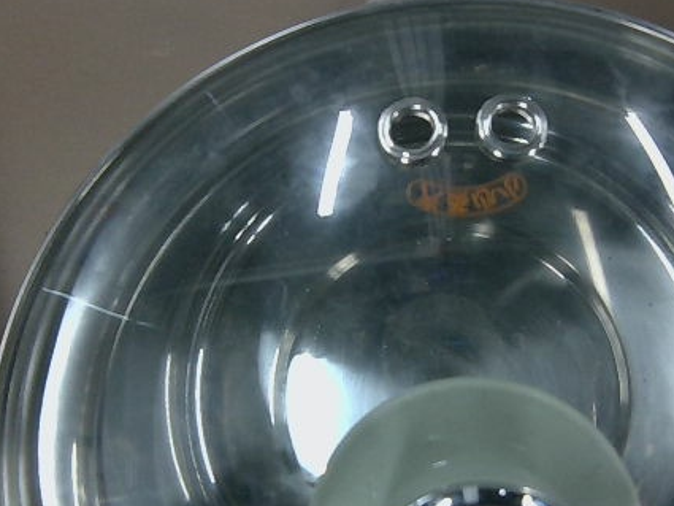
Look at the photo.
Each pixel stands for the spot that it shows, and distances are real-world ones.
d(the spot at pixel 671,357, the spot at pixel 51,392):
0.180 meters.
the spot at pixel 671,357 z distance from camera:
0.222 meters.
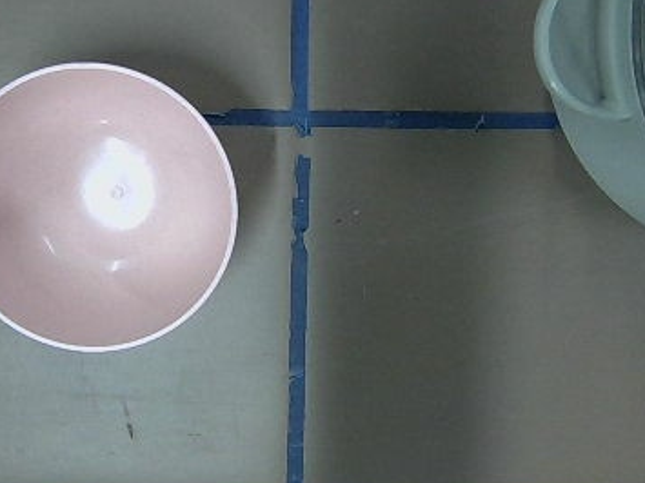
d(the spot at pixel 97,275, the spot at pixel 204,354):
0.081 meters.
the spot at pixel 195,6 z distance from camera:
0.468 meters.
